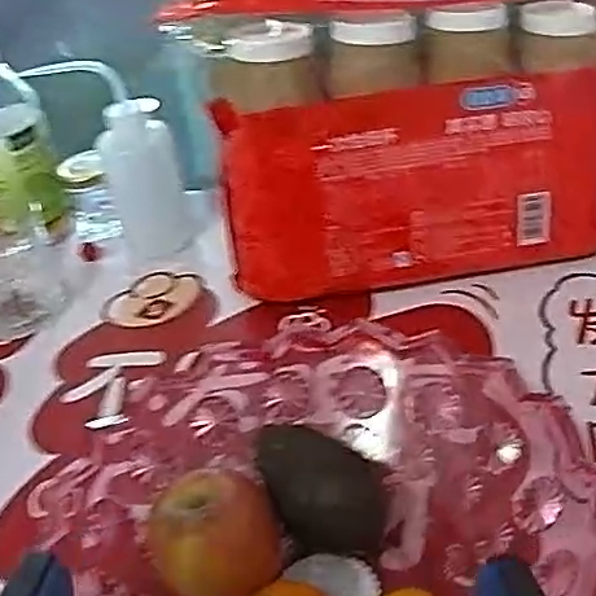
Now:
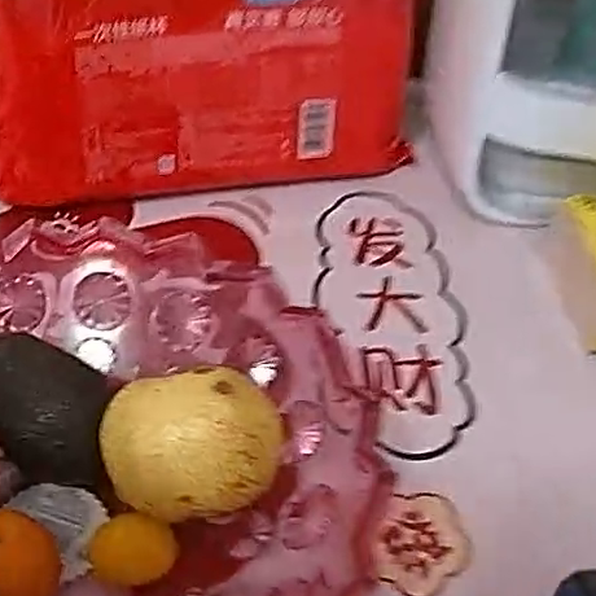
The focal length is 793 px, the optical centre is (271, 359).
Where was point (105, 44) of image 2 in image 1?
[341, 154]
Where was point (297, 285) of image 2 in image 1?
[528, 367]
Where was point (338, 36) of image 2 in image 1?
[549, 134]
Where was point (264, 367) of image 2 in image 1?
[510, 447]
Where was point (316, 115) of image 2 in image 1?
[533, 206]
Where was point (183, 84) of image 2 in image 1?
[413, 186]
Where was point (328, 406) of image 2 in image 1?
[564, 478]
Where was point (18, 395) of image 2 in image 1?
[295, 479]
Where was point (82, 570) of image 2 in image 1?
out of view
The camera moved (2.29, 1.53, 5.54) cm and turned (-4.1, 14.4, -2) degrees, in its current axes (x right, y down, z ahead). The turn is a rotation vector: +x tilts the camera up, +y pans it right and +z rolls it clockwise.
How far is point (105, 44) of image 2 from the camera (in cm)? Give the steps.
Same point in image 1: (341, 154)
Lens distortion: too large to triangulate
Estimated depth ≈ 43.1 cm
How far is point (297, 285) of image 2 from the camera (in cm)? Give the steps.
Same point in image 1: (528, 367)
Lens distortion: too large to triangulate
Estimated depth ≈ 46.8 cm
